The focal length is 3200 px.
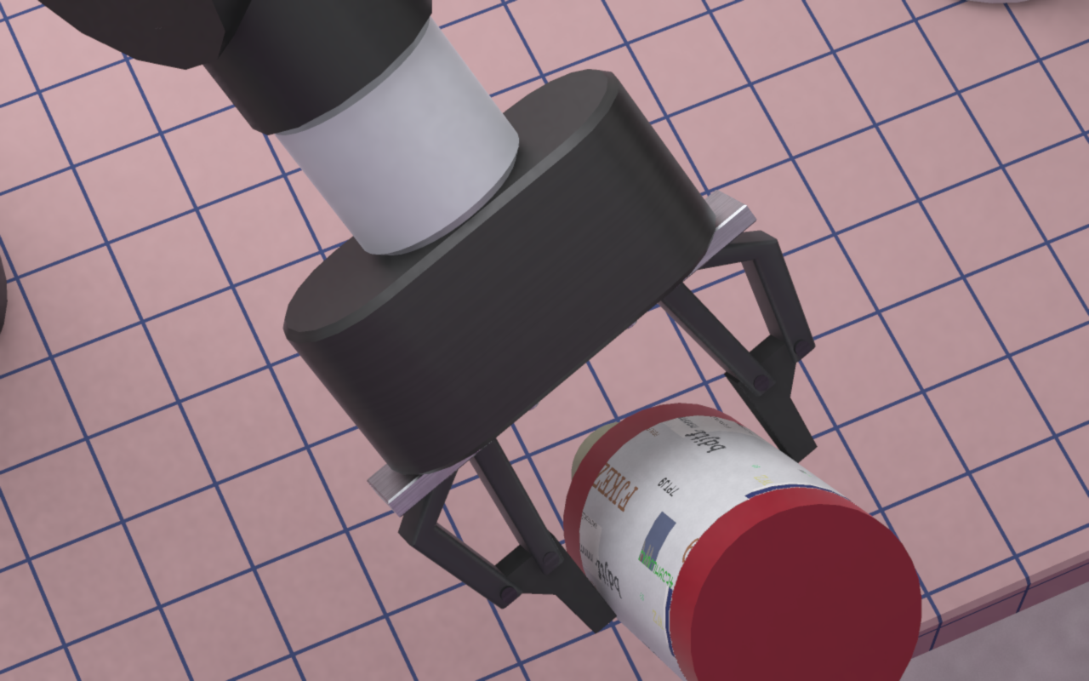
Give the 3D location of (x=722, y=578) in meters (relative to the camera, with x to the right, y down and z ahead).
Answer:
(0.046, 0.061, 0.821)

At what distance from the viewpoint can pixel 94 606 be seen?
1056mm

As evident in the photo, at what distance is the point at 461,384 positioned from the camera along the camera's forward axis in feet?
2.738

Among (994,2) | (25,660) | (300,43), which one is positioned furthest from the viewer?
(994,2)

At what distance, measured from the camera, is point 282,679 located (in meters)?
1.046

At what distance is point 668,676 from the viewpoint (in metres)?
1.050

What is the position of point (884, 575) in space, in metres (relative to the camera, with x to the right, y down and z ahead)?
(0.089, 0.061, 0.836)

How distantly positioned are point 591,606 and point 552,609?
17.4cm

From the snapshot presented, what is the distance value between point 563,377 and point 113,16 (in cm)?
15.1

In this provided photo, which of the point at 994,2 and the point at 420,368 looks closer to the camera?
the point at 420,368

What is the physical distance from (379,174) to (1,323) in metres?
0.312

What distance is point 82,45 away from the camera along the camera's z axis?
1.151 metres

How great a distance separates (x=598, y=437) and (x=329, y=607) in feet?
0.486

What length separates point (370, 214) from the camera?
826 millimetres

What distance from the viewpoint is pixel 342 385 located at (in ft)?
2.751

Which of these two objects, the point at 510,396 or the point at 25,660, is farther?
the point at 25,660

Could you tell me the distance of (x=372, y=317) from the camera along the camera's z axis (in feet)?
2.700
